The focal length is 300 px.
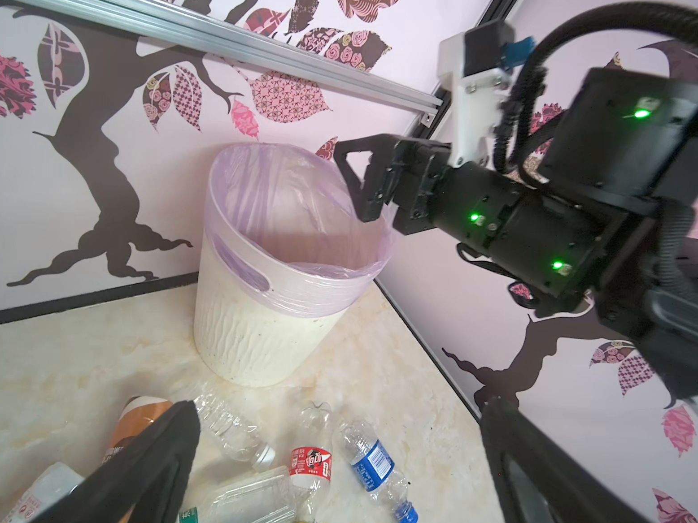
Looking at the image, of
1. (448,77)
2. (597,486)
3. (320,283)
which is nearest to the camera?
(597,486)

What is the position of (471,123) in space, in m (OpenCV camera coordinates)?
(0.093, -0.099, 0.228)

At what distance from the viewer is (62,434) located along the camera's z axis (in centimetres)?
37.4

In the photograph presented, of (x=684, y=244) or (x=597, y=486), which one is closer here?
(x=597, y=486)

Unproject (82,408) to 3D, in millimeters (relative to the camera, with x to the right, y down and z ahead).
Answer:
(-357, 183, 398)

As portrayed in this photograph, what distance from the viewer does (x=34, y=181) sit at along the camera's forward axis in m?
0.363

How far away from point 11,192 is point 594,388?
96.4 centimetres

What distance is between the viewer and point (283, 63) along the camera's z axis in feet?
1.309

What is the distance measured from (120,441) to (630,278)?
0.499 metres

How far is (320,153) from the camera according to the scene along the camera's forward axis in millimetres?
633

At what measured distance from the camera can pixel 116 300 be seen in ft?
1.643

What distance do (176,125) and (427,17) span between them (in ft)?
1.519

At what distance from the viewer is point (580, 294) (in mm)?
204

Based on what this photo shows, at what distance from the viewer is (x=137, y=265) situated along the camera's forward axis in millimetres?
538

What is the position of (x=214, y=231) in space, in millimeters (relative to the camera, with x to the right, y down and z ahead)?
(-154, -33, 335)

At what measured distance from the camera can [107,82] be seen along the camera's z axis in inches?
13.25

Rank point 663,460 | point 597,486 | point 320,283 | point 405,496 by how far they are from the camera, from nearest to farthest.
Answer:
point 597,486
point 320,283
point 405,496
point 663,460

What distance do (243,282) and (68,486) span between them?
0.846 feet

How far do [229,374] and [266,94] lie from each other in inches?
16.74

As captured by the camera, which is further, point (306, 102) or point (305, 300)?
point (306, 102)

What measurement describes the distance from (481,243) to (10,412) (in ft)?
1.853

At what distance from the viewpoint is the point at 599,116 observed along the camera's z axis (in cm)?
16.3
